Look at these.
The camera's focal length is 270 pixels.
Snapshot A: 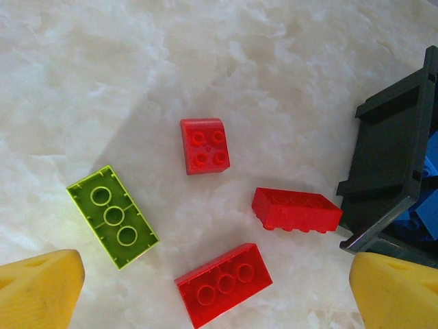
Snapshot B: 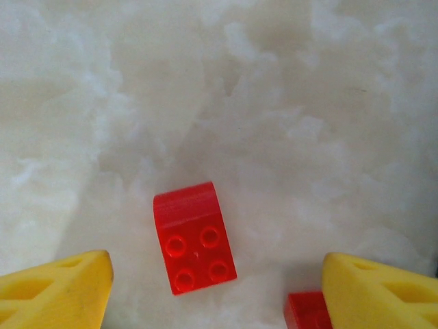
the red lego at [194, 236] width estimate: 3.0 centimetres.
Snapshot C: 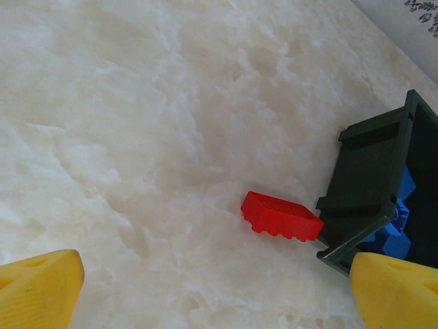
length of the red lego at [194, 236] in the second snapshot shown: 4.9 centimetres.
